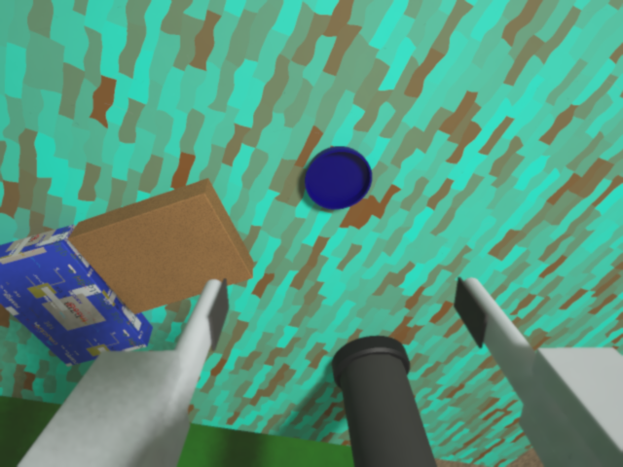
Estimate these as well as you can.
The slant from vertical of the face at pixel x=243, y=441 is 0°.
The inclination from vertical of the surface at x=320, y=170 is 90°.
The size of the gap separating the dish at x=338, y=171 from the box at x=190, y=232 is 70 millimetres.
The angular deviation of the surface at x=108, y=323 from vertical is 90°.
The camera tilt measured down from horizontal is 53°.
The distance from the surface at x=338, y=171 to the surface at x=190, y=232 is 126 millimetres.
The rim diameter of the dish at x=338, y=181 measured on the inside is 50 millimetres.
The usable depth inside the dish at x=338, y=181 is 7 millimetres.
